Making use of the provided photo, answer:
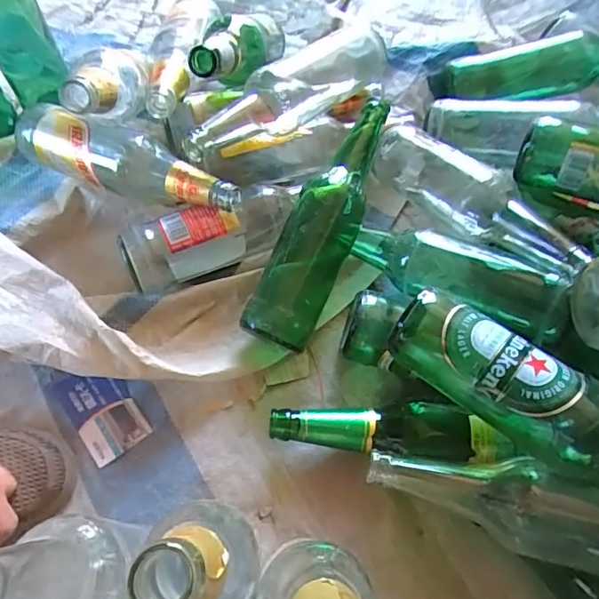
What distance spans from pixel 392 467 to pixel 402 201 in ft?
1.04

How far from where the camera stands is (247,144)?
20.73 inches

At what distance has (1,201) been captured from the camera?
56.5cm

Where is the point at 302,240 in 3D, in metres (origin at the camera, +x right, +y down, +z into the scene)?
(0.003, -0.059, 0.511)

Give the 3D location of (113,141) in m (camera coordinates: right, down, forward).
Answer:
(-0.200, -0.169, 0.550)

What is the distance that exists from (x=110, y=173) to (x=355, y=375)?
0.33 metres

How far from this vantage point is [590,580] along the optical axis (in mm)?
399

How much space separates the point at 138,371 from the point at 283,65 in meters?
0.33

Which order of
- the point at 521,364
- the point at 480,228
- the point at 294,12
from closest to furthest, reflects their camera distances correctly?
the point at 521,364 → the point at 480,228 → the point at 294,12

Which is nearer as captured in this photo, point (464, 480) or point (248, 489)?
point (464, 480)

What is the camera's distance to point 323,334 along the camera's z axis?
20.59 inches

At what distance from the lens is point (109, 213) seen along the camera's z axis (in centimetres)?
56.2

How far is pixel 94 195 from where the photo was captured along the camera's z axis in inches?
21.75

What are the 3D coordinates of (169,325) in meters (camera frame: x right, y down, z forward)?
(-0.130, 0.026, 0.512)

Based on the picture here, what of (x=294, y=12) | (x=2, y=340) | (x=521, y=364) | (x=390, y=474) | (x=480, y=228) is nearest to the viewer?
(x=521, y=364)

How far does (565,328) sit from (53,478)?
0.45m

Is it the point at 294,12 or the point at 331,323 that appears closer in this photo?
the point at 331,323

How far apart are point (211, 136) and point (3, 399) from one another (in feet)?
1.03

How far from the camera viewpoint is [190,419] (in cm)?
47.5

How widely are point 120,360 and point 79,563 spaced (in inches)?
7.92

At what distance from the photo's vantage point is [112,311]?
0.50 meters

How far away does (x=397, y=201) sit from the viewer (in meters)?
0.60
